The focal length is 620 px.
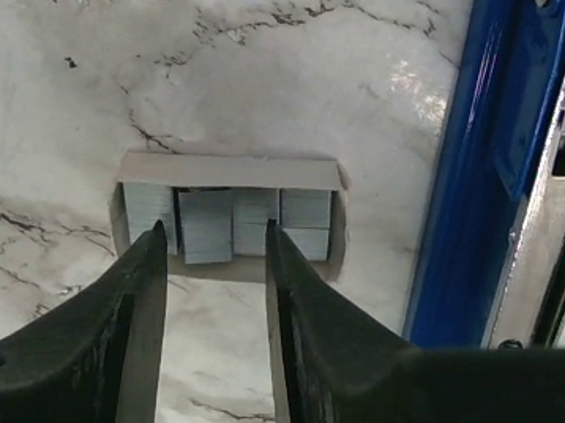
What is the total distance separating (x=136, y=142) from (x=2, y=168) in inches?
1.53

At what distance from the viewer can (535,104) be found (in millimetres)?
116

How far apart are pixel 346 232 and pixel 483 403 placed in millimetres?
127

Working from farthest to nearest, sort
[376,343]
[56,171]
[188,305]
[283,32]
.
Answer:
[188,305]
[56,171]
[283,32]
[376,343]

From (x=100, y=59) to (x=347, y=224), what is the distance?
0.077m

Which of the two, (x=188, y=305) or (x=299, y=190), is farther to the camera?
(x=188, y=305)

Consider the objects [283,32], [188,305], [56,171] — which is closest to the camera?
[283,32]

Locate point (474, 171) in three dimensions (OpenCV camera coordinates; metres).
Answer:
(0.044, -0.010, 0.146)

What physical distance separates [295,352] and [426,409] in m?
0.047

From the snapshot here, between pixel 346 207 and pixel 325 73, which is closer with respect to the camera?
pixel 325 73

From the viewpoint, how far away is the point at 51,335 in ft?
0.279

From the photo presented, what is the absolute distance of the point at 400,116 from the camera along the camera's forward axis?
0.485 feet

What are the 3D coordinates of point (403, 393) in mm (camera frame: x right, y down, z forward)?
(7, 10, 36)

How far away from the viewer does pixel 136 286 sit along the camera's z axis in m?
0.106

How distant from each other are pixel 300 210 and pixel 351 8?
50 millimetres

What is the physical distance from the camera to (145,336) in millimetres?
113

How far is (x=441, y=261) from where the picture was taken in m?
0.164

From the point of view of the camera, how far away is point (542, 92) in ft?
0.373

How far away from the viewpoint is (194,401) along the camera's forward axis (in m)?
0.218

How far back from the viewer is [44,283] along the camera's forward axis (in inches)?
7.34

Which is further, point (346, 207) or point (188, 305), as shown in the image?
point (188, 305)

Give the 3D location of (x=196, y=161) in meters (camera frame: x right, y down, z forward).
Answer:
(-0.022, -0.013, 0.153)
